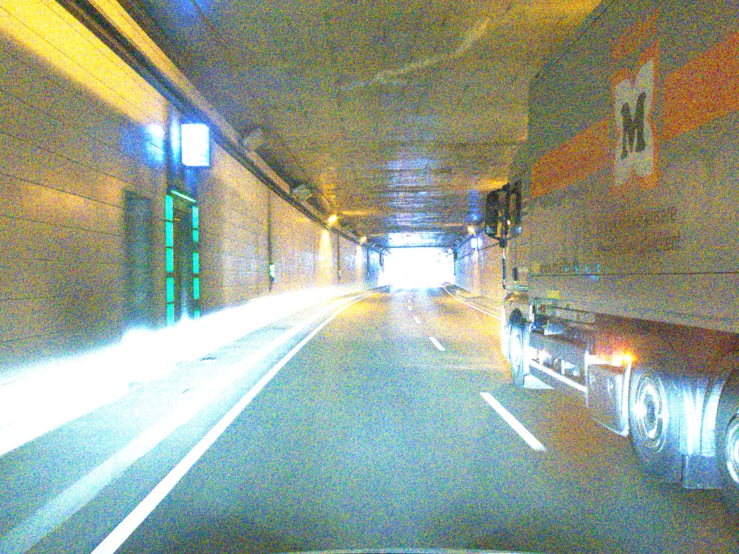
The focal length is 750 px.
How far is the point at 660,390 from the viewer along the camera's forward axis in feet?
18.7

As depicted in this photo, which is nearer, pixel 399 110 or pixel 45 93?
pixel 45 93

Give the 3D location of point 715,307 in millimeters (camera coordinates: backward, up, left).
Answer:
(-4684, -186, -2186)

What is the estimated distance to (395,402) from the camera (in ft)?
29.3

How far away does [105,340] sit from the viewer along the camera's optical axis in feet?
25.1

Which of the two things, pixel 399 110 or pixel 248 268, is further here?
pixel 248 268

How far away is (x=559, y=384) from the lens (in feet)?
27.0

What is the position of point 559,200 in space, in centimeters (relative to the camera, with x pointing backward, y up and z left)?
(-833, 82, -214)

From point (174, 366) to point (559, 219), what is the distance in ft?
18.2

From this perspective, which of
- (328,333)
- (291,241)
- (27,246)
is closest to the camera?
(27,246)

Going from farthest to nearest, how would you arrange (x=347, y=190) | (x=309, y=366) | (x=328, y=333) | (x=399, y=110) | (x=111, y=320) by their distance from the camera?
1. (x=347, y=190)
2. (x=328, y=333)
3. (x=399, y=110)
4. (x=309, y=366)
5. (x=111, y=320)

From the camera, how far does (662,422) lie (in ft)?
19.3

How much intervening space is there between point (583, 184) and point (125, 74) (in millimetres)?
5211

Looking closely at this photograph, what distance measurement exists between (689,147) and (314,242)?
95.3ft

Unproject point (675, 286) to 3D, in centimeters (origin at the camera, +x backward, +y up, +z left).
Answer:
(-530, -7, -219)

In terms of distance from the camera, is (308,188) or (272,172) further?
(308,188)

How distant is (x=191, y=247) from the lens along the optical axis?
12122 mm

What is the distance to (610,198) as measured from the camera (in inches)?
263

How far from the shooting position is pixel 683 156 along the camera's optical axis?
5.17 metres

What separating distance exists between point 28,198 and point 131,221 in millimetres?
2706

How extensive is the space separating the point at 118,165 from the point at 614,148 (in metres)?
5.16

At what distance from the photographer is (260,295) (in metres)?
18.8

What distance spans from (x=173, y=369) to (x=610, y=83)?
6720 mm
